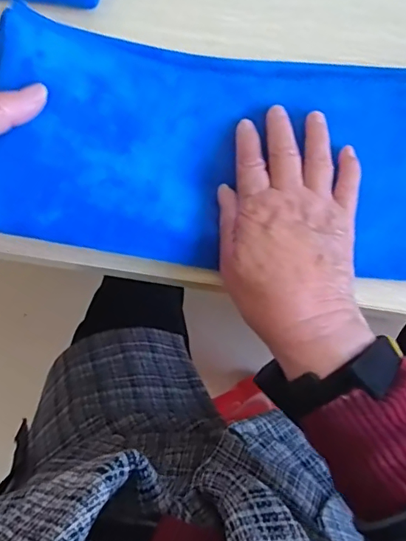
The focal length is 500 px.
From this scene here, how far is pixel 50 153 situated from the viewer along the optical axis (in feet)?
0.99

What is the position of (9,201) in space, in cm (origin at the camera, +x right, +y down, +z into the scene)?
(-11.0, -4.0, 29.3)

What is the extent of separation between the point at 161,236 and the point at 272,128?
0.362 ft

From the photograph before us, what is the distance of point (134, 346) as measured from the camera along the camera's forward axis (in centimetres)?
58.7

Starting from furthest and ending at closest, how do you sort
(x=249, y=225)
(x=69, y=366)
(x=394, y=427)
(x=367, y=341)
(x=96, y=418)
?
(x=69, y=366)
(x=96, y=418)
(x=249, y=225)
(x=367, y=341)
(x=394, y=427)

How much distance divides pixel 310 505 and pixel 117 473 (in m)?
0.23

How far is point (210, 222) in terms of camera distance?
0.34 m

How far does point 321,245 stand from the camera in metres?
0.30

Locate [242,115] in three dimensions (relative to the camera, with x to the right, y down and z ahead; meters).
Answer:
(0.029, -0.113, 0.364)

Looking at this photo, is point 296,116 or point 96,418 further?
point 96,418

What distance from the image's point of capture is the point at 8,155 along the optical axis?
29.3 centimetres

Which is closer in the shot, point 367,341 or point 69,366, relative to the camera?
point 367,341

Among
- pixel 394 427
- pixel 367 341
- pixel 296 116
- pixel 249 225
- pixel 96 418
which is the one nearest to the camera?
pixel 394 427

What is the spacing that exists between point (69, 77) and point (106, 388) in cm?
31.9

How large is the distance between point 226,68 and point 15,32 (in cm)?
14.8

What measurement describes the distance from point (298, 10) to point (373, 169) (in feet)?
0.53

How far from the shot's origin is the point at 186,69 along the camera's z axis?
1.207 ft

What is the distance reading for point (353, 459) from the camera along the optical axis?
0.26 meters

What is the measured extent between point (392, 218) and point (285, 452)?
8.77 inches

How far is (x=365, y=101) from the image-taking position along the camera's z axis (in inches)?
14.34

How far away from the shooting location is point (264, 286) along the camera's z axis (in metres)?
0.29

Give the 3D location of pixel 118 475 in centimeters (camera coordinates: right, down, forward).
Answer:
(-3.4, 8.4, 20.9)

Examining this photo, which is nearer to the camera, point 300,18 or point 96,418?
point 300,18
